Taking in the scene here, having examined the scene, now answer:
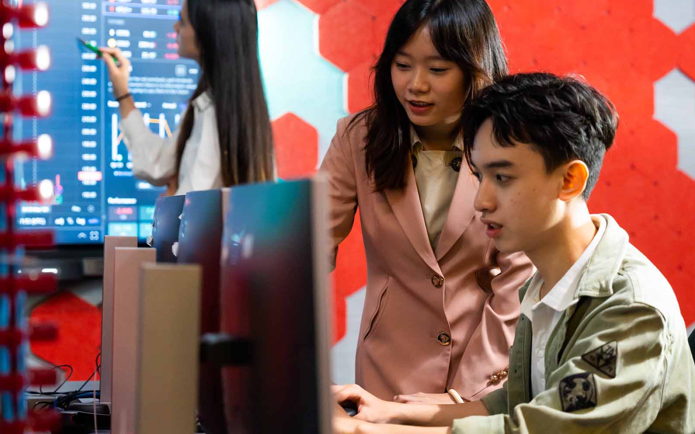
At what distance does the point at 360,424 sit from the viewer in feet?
3.73

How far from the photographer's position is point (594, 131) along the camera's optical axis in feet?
4.11

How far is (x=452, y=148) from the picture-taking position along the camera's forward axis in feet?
5.57

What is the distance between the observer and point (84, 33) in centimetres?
256

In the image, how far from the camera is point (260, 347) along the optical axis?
0.68m

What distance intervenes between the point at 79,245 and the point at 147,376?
6.61 feet

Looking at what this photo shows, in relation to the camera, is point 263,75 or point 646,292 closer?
point 646,292

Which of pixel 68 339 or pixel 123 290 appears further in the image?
pixel 68 339

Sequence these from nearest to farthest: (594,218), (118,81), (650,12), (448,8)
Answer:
(594,218), (448,8), (118,81), (650,12)

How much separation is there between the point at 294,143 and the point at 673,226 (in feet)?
4.86

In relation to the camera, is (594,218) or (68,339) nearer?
(594,218)

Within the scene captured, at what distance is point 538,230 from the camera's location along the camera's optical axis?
121 cm

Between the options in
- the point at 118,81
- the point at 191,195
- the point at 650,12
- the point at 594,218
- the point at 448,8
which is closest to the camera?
the point at 191,195

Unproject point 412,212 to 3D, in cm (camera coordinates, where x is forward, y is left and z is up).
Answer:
(164, -13, 1)

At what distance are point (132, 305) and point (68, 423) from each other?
39cm

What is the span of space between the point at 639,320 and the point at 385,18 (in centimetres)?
197

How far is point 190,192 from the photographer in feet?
3.19

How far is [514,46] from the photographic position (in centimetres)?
293

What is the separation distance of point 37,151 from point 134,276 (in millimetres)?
568

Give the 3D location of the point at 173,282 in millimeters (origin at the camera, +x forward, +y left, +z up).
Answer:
(658, 140, -53)

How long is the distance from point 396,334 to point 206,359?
0.98 m

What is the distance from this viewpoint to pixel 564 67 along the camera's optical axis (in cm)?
298

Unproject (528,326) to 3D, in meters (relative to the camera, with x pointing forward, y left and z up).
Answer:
(1.30, -0.29, -0.18)
